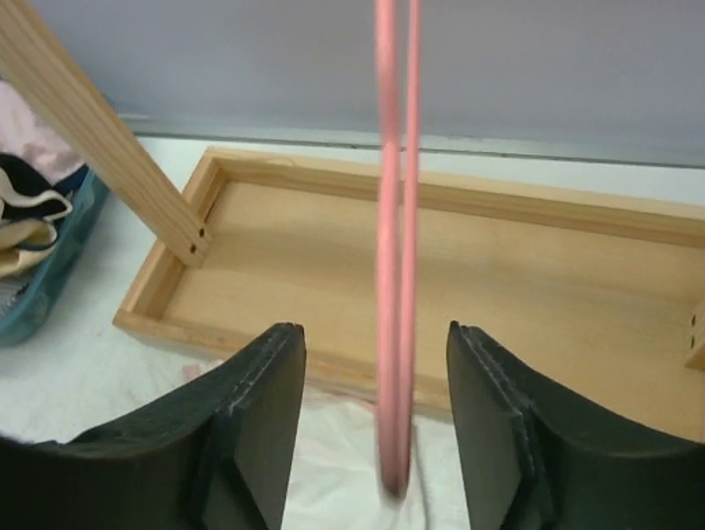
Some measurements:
The point at (x=262, y=317) or the point at (x=609, y=448), farther from camera?
A. the point at (x=609, y=448)
B. the point at (x=262, y=317)

B

camera to the point at (x=431, y=77) distance pls
A. 0.321 m
B. 0.176 m
C. 0.584 m

C

Distance of the point at (x=537, y=89) from the lens?
A. 0.281 m
B. 0.071 m
C. 0.559 m
D. 0.141 m

C

distance from camera to the point at (x=264, y=88)?
A. 1.451 m
B. 0.668 m

B

The point at (x=367, y=70) is how far from the camera?
A. 4.097 m
B. 1.134 m
C. 2.156 m
D. 0.597 m

D

Work out how far the point at (x=65, y=7) is from the camera's viewpoint.
A. 5.395 m
B. 0.636 m
C. 2.646 m
D. 1.298 m

B

